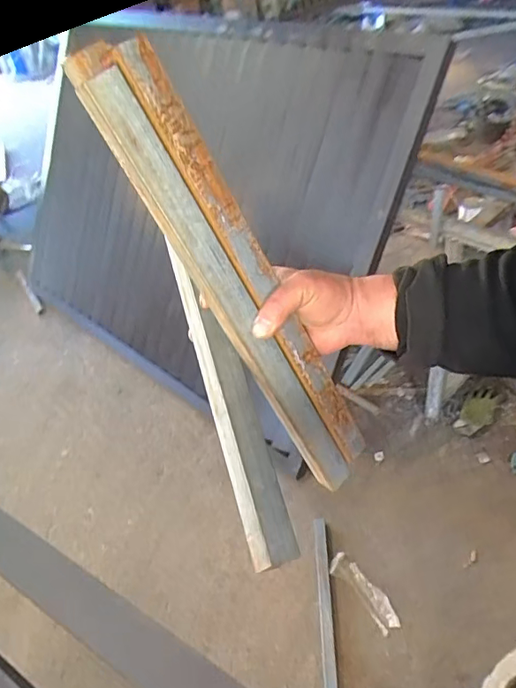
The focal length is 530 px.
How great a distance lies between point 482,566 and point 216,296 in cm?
127.4

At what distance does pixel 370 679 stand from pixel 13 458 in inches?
50.94

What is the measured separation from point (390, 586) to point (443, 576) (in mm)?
143

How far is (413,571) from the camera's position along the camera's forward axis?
139.5cm

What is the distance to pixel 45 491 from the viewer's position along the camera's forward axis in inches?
70.54

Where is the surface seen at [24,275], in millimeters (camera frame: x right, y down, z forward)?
(-1065, -312, 2436)

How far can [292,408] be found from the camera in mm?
524

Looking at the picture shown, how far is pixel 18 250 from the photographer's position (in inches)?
101.17

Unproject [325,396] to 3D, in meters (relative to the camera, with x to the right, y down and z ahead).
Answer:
(0.068, 0.053, 0.541)

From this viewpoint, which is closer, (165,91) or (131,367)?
(165,91)

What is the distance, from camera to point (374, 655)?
1.252 meters

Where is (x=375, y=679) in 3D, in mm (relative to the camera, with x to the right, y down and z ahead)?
(266, 760, 1213)

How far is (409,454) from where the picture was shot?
166.2 cm

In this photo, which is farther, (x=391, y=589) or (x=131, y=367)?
(x=131, y=367)

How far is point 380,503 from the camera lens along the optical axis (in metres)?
1.550

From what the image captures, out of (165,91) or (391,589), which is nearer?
(165,91)

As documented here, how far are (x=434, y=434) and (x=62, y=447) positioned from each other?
3.995 feet

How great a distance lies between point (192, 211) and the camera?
430 mm

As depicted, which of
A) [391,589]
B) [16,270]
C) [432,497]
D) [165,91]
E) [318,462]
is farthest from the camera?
[16,270]

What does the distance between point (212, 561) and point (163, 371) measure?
0.700m

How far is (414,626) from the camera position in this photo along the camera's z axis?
50.62 inches

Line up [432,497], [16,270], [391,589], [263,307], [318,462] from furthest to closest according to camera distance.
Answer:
[16,270] > [432,497] > [391,589] > [318,462] > [263,307]

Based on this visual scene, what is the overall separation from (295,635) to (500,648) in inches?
18.41
